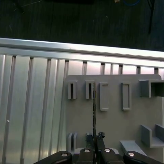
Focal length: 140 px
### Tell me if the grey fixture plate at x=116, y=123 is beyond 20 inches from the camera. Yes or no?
no

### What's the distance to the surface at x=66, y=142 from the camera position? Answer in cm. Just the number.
28.6

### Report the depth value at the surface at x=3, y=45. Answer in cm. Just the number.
30.5

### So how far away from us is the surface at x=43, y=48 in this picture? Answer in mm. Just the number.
307

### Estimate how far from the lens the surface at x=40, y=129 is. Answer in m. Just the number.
0.296

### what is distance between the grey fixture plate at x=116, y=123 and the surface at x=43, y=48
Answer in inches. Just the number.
9.0

